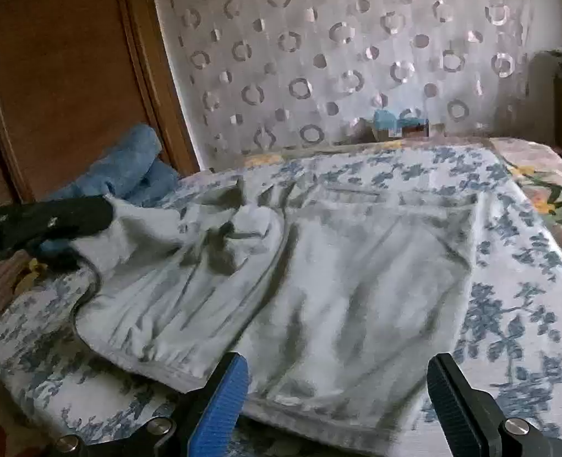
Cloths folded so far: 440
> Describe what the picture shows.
A pale grey cloth lies partly rumpled on a bed with a blue-flowered sheet, with black gripper parts at the left and bottom edges and a wall patterned with circles behind.
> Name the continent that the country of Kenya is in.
Africa
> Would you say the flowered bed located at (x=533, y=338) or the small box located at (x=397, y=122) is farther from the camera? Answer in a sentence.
The small box is the farther one.
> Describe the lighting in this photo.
Dim and soft indoor light
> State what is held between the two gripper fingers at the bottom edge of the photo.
Nothing; they are empty
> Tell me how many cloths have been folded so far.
440 cloths
